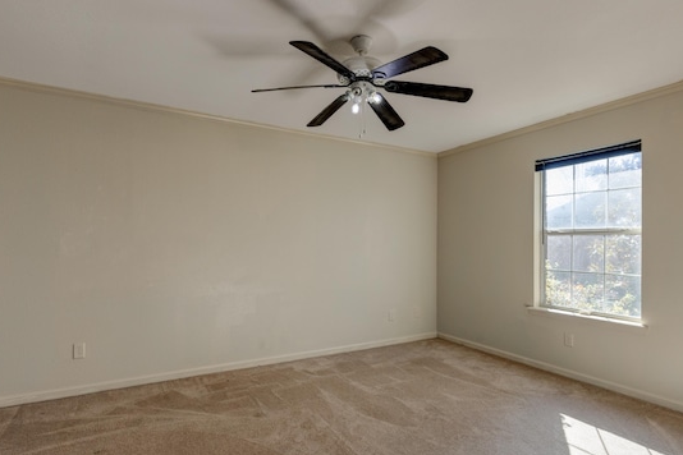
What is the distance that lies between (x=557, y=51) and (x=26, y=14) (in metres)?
3.07

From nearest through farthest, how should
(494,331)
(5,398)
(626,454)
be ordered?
(626,454) < (5,398) < (494,331)

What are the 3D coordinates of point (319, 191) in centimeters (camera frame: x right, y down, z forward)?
(-25, -39, 413)

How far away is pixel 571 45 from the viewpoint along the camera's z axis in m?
2.36

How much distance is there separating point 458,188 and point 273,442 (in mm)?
3580

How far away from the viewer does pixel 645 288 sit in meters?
3.03

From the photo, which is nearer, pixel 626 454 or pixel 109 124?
pixel 626 454

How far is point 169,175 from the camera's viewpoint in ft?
11.0

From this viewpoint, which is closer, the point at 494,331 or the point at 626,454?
the point at 626,454

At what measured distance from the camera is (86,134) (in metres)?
3.03

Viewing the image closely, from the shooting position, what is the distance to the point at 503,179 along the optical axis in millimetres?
4174

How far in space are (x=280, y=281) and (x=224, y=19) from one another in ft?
8.07

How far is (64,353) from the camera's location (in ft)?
9.44

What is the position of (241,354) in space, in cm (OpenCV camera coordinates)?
(-99, 125, 361)

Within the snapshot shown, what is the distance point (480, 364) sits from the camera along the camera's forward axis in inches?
150

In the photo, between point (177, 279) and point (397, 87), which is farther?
point (177, 279)

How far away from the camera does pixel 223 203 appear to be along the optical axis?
3.58 metres

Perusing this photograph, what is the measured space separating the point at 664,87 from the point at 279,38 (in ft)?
9.49

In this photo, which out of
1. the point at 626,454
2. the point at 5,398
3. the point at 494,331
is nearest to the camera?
the point at 626,454

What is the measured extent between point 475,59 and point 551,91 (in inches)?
36.4

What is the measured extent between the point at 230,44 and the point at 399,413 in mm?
2738

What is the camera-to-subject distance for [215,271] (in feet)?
11.6

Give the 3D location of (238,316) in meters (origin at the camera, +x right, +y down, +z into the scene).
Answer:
(-1.02, 0.88, 3.62)
